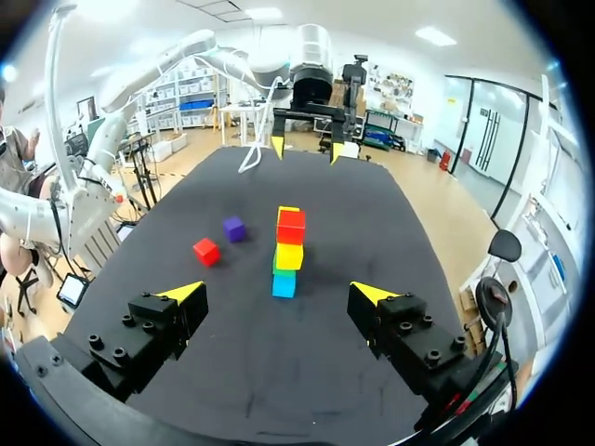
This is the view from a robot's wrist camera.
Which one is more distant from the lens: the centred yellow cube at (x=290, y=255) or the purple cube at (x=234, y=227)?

Comparing how far the centred yellow cube at (x=290, y=255) and the purple cube at (x=234, y=227) are from the camera, the farther is the purple cube.

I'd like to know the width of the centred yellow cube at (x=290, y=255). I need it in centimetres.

For the centred yellow cube at (x=290, y=255), the width is 3.1 centimetres.

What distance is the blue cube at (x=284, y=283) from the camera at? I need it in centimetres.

The camera is separated from the blue cube at (x=284, y=283) by 25.7 centimetres.

